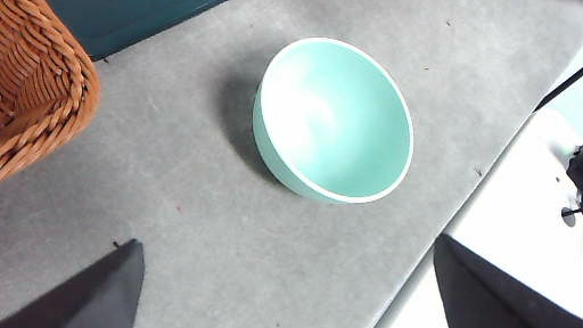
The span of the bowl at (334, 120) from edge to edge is 11.6 cm.
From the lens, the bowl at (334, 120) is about 41.6 cm away.
